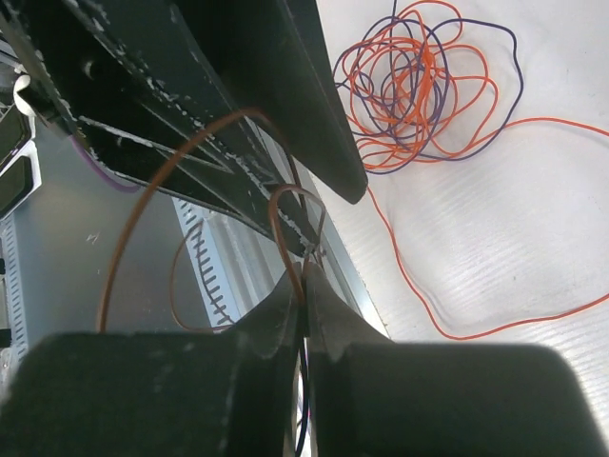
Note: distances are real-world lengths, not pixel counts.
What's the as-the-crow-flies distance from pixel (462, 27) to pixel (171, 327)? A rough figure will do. 42 cm
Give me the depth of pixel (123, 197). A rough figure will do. 50 cm
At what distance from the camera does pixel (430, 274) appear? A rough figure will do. 30 cm
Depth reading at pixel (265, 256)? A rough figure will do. 37 cm
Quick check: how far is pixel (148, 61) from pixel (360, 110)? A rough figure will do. 29 cm
